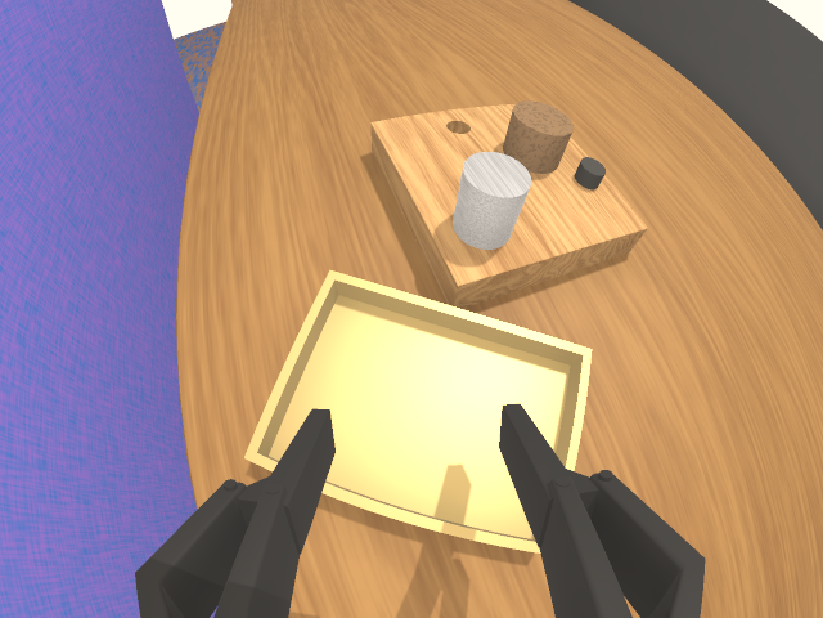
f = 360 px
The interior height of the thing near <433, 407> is 2.0 cm.
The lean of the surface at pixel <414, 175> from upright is 90°.
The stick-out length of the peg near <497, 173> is 4.9 cm.
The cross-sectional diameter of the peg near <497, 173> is 4.2 cm.
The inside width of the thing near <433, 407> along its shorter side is 11.7 cm.
